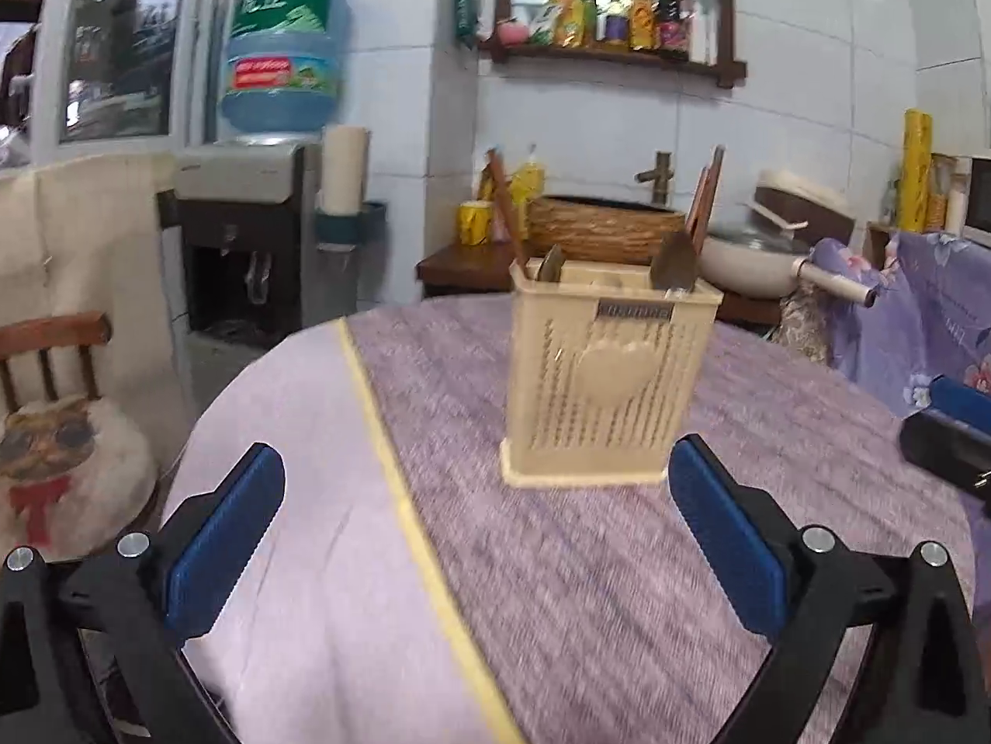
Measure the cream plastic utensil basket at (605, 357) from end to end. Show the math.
Real span ≈ 16.9 cm
Opposite edges: (604, 484), (618, 265)
Apparent span = √((618 - 604)² + (484 - 265)²) = 219 px
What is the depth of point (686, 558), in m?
0.26
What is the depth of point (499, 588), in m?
0.24
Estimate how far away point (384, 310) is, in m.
0.68
